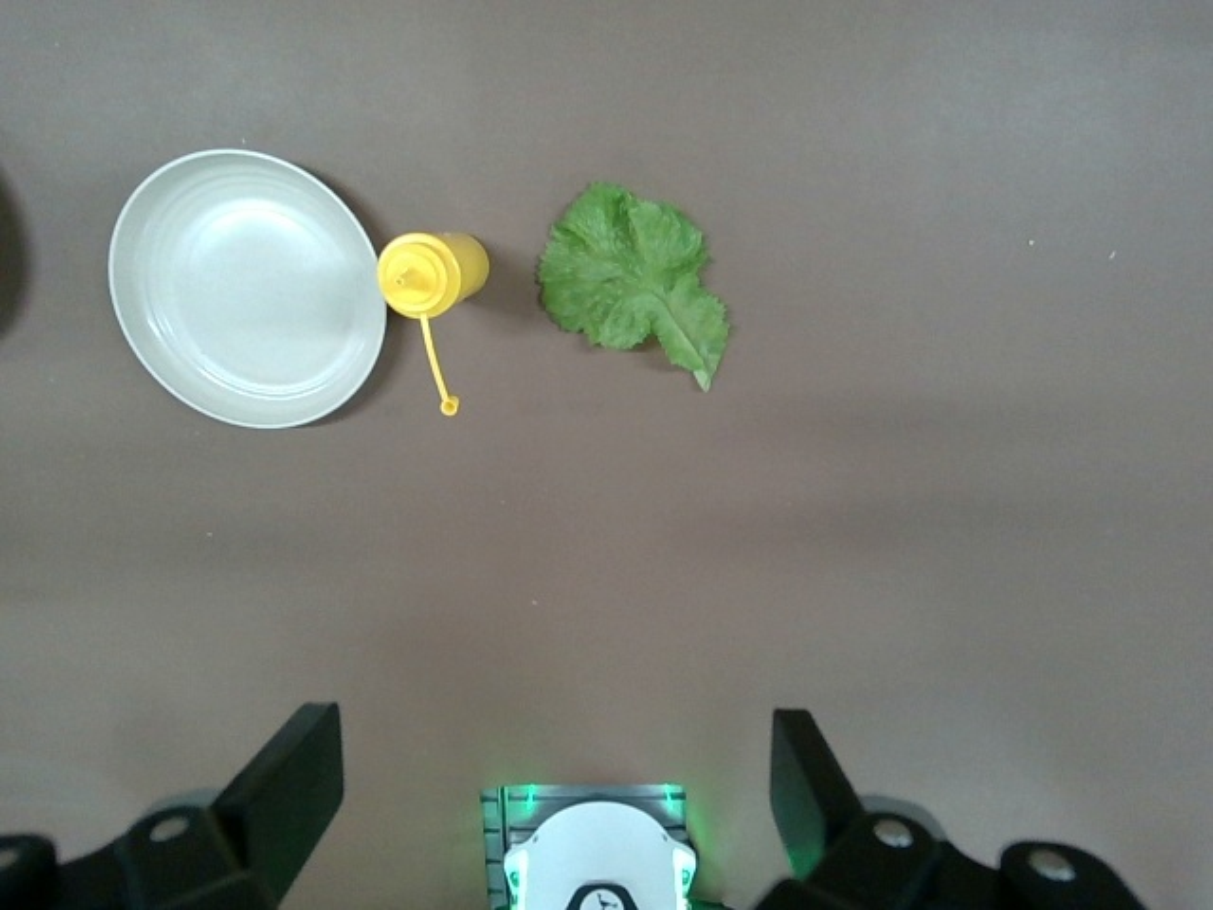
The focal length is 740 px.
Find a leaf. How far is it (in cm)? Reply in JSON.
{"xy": [620, 264], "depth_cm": 53.8}
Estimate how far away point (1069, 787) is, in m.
0.704
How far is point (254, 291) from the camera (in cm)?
54.5
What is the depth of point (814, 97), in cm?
51.5
